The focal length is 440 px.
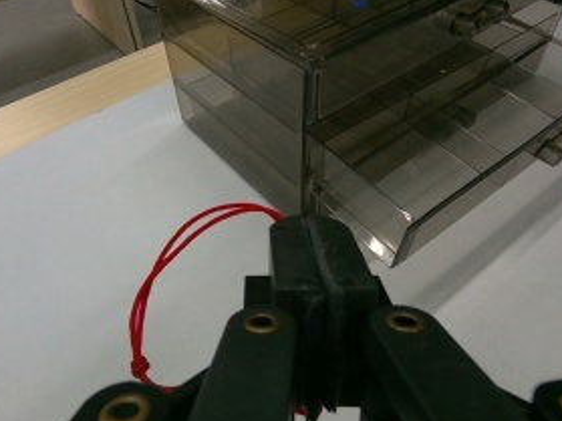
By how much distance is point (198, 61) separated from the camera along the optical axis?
9.65 inches

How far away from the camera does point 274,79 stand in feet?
0.632

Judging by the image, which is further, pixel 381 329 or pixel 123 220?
pixel 123 220

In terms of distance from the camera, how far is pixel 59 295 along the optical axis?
0.756 ft

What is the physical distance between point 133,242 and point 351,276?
0.642 feet

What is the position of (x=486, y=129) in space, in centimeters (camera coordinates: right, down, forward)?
(14.4, -5.7, 31.1)

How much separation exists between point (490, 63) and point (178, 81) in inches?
7.92

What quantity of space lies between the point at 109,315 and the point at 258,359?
0.600 feet

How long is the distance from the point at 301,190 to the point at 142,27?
1.720 metres

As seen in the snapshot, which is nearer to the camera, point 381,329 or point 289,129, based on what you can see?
point 381,329

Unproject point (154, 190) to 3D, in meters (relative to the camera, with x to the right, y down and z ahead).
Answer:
(-0.082, -0.013, 0.279)

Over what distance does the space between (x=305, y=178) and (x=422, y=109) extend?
0.092 m

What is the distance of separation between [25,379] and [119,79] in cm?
27.4

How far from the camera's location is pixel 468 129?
1.010ft

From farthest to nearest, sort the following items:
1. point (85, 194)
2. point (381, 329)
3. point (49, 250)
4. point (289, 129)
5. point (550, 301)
point (85, 194) → point (49, 250) → point (550, 301) → point (289, 129) → point (381, 329)

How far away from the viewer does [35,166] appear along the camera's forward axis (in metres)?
0.295

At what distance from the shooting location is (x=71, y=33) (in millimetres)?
1806

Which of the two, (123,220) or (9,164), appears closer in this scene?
(123,220)

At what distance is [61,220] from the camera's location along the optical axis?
10.37 inches

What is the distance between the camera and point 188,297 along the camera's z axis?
0.750 ft

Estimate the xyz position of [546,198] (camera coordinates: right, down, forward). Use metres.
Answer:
(0.162, -0.007, 0.270)

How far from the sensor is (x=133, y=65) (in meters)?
0.408

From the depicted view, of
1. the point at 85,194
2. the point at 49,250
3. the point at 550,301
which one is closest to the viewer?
the point at 550,301
